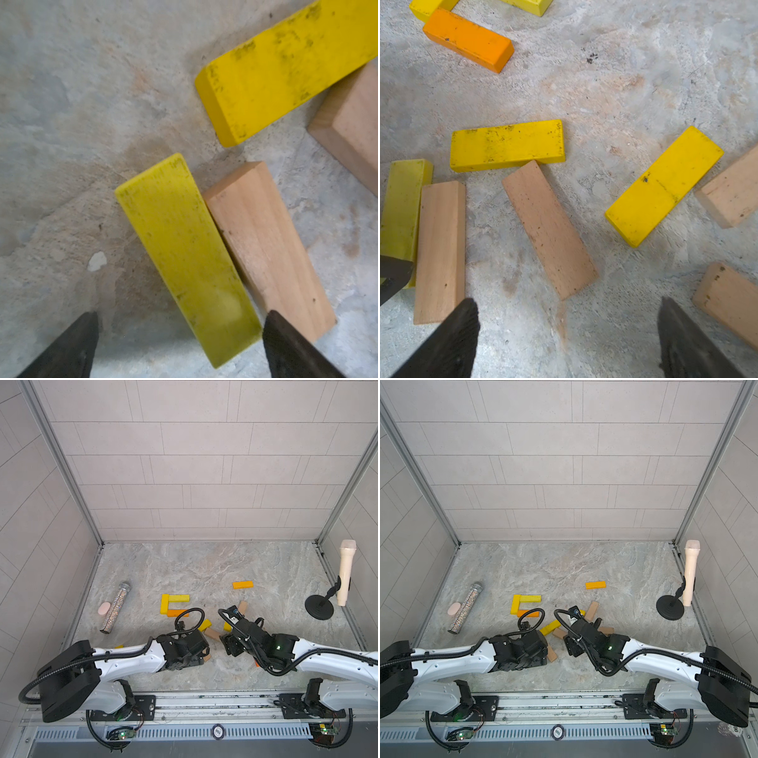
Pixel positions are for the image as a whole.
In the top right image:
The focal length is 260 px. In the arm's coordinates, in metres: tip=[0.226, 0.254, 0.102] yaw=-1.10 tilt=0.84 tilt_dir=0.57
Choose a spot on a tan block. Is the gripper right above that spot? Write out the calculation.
Tan block: pixel (549, 229)
Going straight down, the gripper lands at: (577, 292)
Error right in the picture ≈ -0.019 m
Error up in the picture ≈ 0.037 m
Picture right, in the arm's axes = (cos(yaw), sin(yaw)) = (cos(-1.10), sin(-1.10)) = (0.454, -0.891)
Picture up, in the arm's axes = (-sin(yaw), cos(yaw)) = (0.891, 0.454)
Move = error right × picture right + error up × picture up = -0.019 × (0.454, -0.891) + 0.037 × (0.891, 0.454) = (0.024, 0.034) m
Target = tip + move = (0.226, 0.254) + (0.024, 0.034) = (0.250, 0.288) m
Length of the move = √(0.024² + 0.034²) = 0.042 m
Lined up (within 0.02 m)? 0.042 ≥ 0.02, so no
